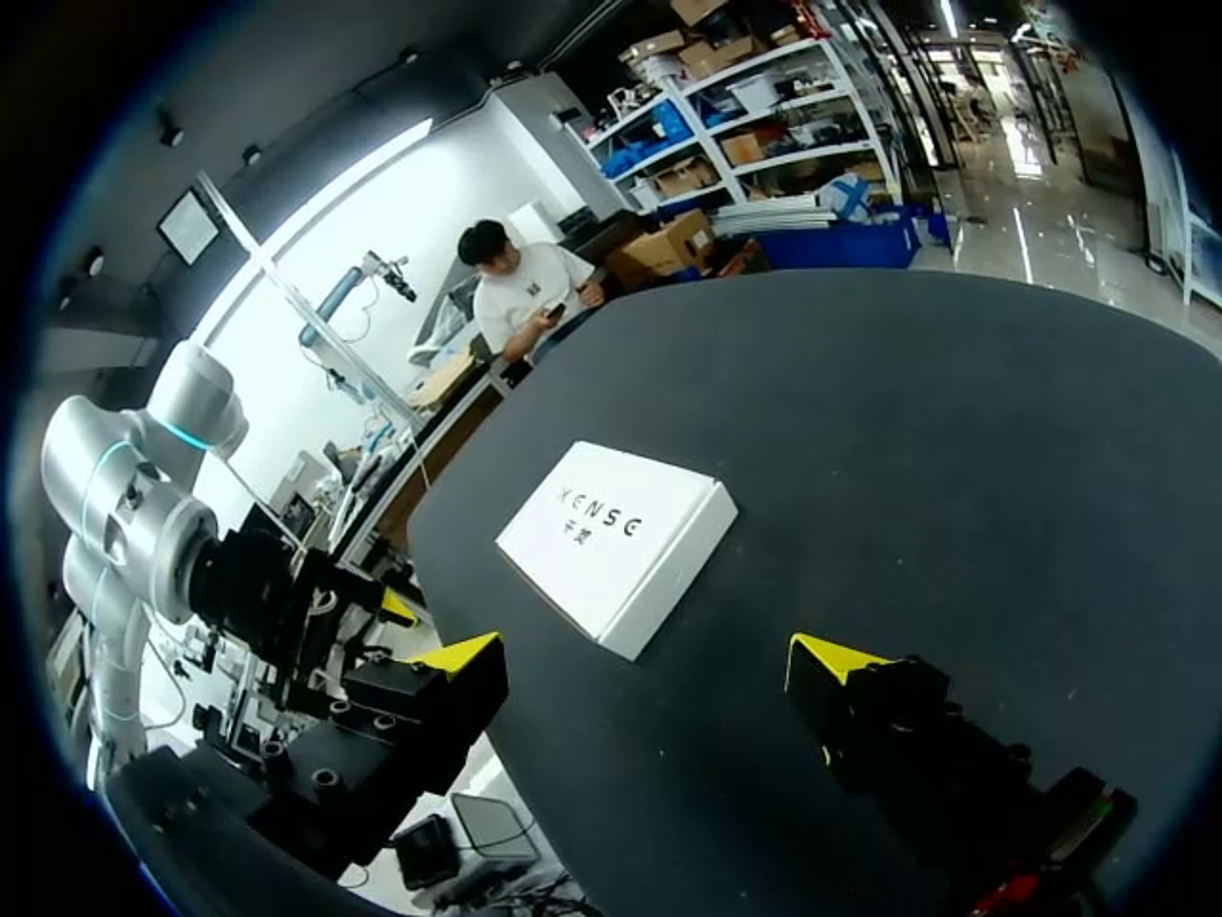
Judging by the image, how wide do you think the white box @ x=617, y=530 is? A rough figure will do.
6 in
